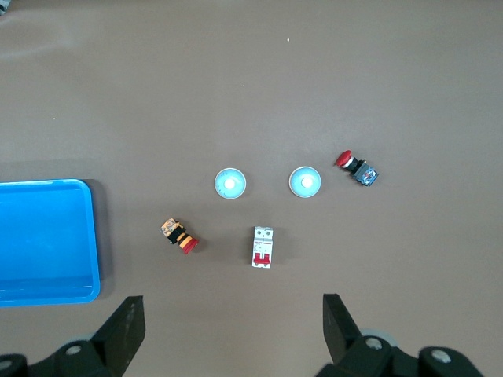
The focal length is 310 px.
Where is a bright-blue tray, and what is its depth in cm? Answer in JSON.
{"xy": [48, 239], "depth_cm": 65.4}
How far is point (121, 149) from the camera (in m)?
0.637
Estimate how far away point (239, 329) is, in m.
0.653
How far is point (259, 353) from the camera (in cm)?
65.6
